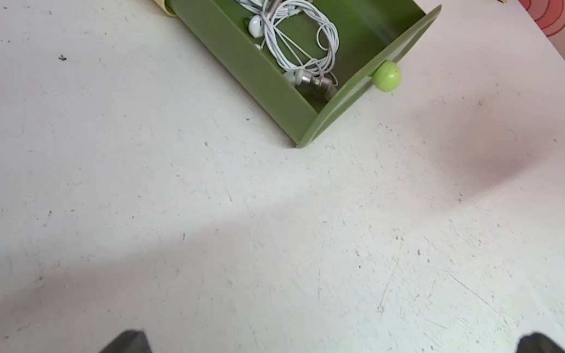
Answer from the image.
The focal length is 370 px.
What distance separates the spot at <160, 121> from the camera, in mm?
241 mm
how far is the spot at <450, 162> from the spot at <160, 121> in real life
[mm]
246 mm
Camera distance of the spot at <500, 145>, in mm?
361 mm
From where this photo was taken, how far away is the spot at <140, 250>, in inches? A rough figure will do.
8 in
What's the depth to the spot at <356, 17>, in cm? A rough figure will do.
36 cm
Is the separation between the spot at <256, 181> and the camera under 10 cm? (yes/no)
no
